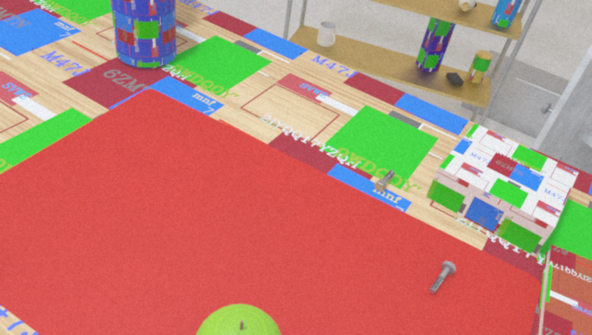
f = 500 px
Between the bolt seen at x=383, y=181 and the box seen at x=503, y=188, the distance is 0.13 m.
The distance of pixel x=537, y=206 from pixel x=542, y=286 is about 0.08 m.
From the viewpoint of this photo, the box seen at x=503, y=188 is 0.55 m away.
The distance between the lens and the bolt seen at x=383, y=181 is 0.59 m.
